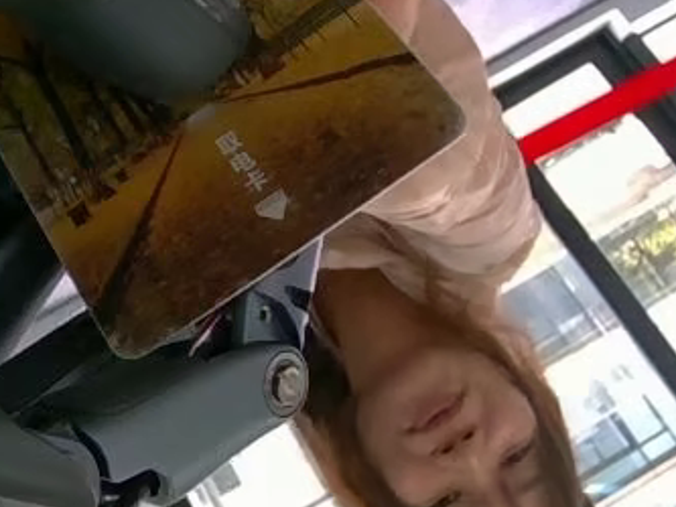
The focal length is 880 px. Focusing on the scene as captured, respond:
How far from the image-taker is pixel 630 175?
138.43 inches

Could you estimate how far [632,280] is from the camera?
11.278 feet

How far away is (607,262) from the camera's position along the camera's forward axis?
345.4cm

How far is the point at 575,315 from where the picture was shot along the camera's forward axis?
345.0 centimetres

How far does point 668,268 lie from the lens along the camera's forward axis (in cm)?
342.5

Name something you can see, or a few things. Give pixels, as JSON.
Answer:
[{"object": "card", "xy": [230, 149]}]

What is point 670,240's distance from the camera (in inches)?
135.50

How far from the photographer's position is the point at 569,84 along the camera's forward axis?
3499 mm

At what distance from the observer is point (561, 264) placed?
3497 millimetres
